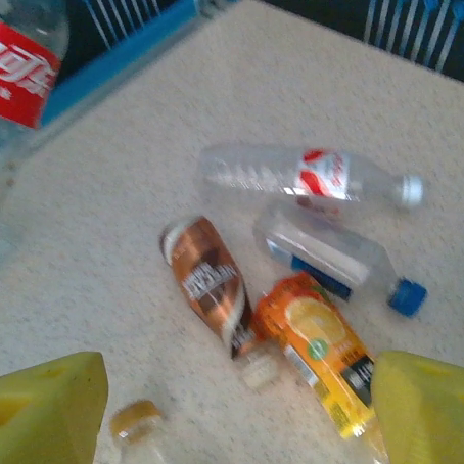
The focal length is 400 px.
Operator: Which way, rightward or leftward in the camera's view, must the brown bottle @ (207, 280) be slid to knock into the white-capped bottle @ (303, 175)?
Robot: rightward
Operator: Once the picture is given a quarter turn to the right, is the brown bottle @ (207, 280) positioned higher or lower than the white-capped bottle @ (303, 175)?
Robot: higher
